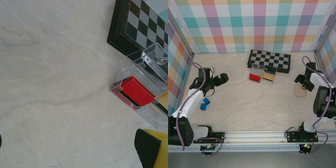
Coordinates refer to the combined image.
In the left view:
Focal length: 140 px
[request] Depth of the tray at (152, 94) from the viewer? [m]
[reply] 0.316 meters from the camera.
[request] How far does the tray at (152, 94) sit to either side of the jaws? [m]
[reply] Probably 0.200 meters to the right.
